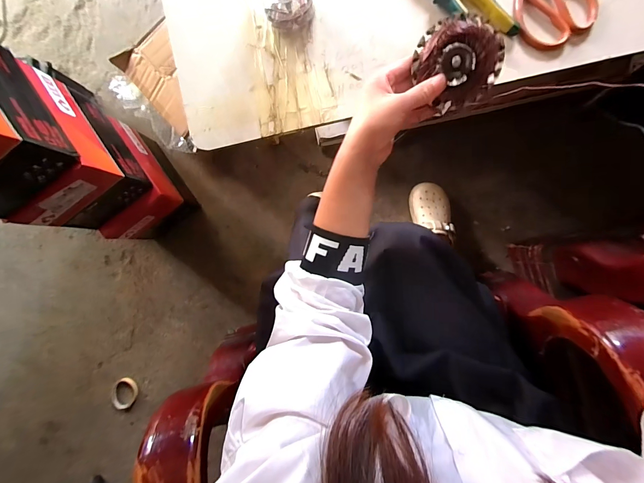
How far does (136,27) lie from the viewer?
946 millimetres

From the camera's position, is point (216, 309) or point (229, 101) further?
point (216, 309)

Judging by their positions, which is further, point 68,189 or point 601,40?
point 68,189

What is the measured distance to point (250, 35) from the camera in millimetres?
482

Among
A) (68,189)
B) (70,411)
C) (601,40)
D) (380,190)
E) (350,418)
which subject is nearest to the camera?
(350,418)

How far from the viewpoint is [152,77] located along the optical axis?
808 mm

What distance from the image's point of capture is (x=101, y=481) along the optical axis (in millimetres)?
1009

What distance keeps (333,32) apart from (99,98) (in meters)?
0.849

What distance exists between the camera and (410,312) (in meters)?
0.467

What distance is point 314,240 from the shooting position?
0.366 meters

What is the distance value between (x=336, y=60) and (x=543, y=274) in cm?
65.4

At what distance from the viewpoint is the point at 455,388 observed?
0.428 meters

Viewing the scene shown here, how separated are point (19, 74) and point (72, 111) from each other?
0.094 meters

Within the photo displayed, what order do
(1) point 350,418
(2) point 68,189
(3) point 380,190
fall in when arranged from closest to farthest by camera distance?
(1) point 350,418
(2) point 68,189
(3) point 380,190

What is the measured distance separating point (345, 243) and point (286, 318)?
0.106m

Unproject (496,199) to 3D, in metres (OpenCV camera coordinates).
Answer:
(0.491, -0.119, 0.888)

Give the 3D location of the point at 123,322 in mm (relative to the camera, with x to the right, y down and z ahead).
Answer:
(-644, 261, 1020)

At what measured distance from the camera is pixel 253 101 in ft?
1.594

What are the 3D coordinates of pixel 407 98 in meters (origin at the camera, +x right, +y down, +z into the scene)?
(0.088, -0.148, 0.325)

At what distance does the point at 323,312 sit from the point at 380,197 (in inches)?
24.49

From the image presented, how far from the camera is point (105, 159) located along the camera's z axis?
62.4 cm

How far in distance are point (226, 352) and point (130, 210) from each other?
1.368ft

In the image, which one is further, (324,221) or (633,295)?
(633,295)
